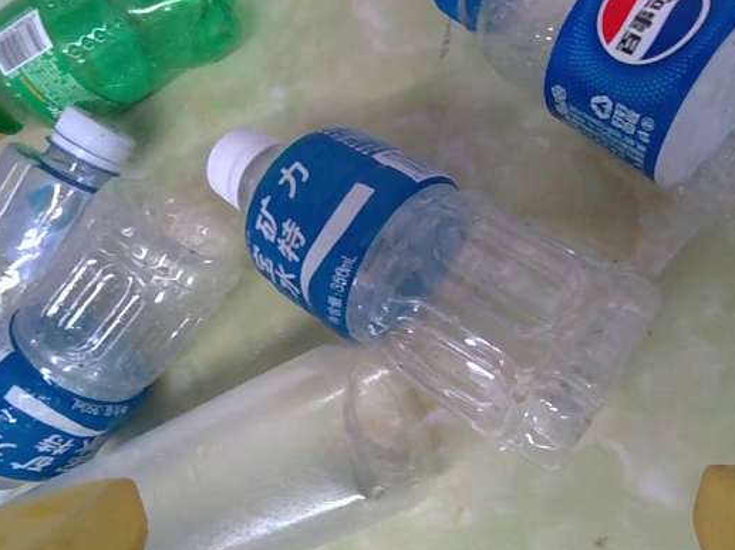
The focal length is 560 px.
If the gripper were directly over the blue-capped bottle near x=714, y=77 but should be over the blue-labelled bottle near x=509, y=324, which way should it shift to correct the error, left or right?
Left
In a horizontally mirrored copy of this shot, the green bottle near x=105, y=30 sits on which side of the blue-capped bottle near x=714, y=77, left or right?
Right
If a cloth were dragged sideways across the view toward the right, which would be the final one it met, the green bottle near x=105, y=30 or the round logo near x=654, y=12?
The round logo
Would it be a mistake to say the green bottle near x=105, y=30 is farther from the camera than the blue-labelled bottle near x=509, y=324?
No
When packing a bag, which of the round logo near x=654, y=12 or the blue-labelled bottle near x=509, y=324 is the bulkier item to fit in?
The blue-labelled bottle
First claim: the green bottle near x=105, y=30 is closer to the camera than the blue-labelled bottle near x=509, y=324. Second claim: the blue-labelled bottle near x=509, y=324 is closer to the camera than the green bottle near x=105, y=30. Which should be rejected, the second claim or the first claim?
The first claim
